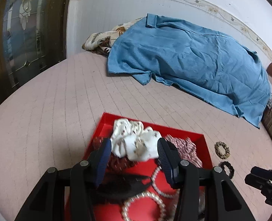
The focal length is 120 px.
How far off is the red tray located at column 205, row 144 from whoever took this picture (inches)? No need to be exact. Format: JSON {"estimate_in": 9}
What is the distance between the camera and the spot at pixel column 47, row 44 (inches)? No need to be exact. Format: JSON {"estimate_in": 23}
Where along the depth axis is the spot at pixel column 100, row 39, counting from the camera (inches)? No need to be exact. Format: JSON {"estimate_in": 21}
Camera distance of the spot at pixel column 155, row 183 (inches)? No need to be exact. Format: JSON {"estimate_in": 6}
